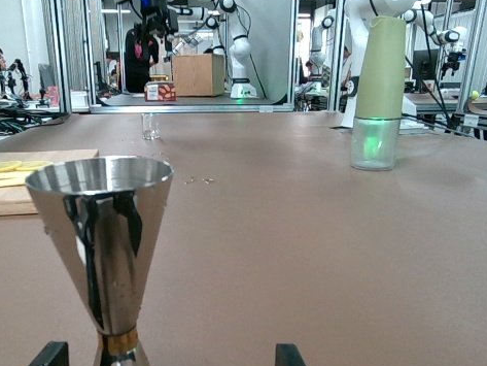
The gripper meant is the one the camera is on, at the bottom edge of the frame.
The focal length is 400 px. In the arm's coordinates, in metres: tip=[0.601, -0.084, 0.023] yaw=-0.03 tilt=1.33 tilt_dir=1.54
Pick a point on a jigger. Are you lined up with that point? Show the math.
Jigger: pixel (99, 204)
Going straight down, the gripper lands at: (173, 354)
Offset right in the image ≈ -0.015 m
Offset up in the image ≈ -0.031 m, after correcting for the viewing angle (in raw pixels, the point is above the landing spot)
Image right, in the arm's axes = (cos(yaw), sin(yaw)) = (cos(-0.03), sin(-0.03)) = (1.000, -0.030)
Image up, in the arm's axes = (-sin(yaw), cos(yaw)) = (0.030, 1.000)
Move = offset right × image right + offset up × image up = -0.015 × (1.000, -0.030) + (-0.031) × (0.030, 1.000) = (-0.016, -0.031) m
Target = tip + move = (0.601, -0.084) + (-0.016, -0.031) = (0.585, -0.115) m
Length of the move = √((-0.016)² + (-0.031)²) = 0.035 m
Lined up (within 0.02 m)? 0.035 ≥ 0.02, so no
